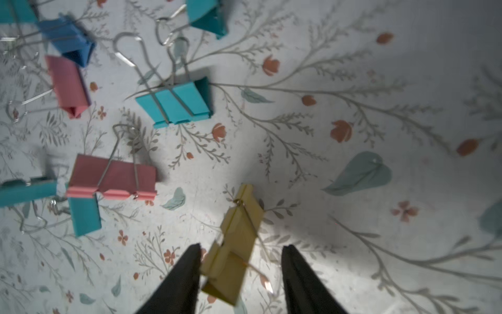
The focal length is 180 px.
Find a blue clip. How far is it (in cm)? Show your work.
Location: (75, 48)
Edge pixels: (57, 49), (79, 28)
Span in pixels = √((79 - 57)² + (49 - 28)²) = 30 px
Actual span ≈ 2.8 cm
Depth = focal length × actual span / span in pixels = 180 × 2.8 / 30 = 16.8 cm
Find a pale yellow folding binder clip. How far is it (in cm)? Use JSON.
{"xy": [225, 264], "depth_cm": 8.2}
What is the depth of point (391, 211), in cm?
9.3
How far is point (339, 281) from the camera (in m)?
0.105
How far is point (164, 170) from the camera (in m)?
0.147
